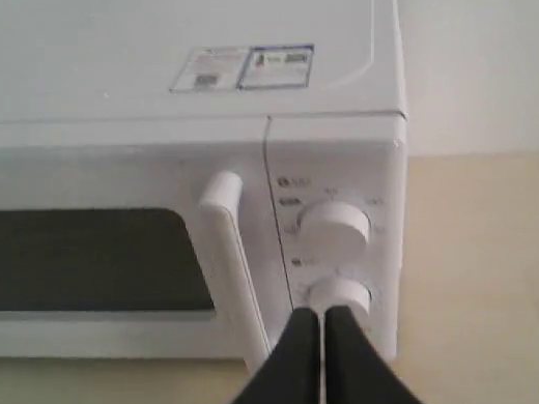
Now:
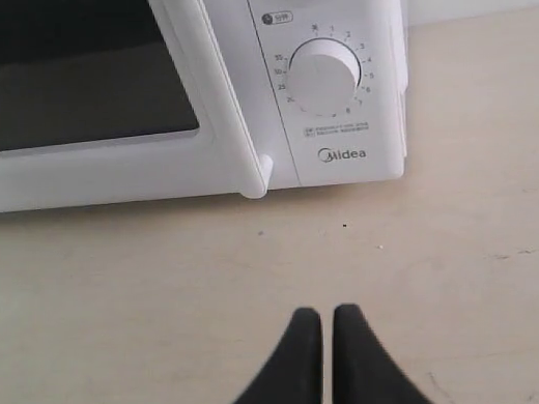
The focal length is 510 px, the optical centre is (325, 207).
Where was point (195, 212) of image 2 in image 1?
[198, 366]
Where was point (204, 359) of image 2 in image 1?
out of view
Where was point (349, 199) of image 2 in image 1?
hidden
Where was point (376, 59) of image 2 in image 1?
[386, 287]
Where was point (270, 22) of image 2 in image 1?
[297, 258]
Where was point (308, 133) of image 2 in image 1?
hidden
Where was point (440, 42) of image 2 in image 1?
[418, 176]
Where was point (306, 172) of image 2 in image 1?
hidden
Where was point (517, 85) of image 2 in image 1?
[488, 243]
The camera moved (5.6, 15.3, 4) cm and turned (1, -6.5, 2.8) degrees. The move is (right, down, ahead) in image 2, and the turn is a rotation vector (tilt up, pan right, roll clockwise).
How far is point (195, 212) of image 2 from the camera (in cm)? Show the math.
Same point in image 1: (198, 366)
Lens distortion: small
With the camera's turn undone = (198, 366) rotated by (-1, 6.5, -2.8) degrees = (265, 377)
Parallax in y = 377 - 212 = 165 px
Pixels from centre = 377 - 207 = 170 px
Depth = (focal length * move down - pixels from centre * move ahead) / parallax = (510 * 15.3 - 170 * 4) / 165 = (7803 - 680) / 165 = 7123 / 165 = 43.2 cm
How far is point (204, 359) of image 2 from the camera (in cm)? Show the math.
Same point in image 1: out of view, so can't triangulate
Estimated depth ≈ 31.9 cm
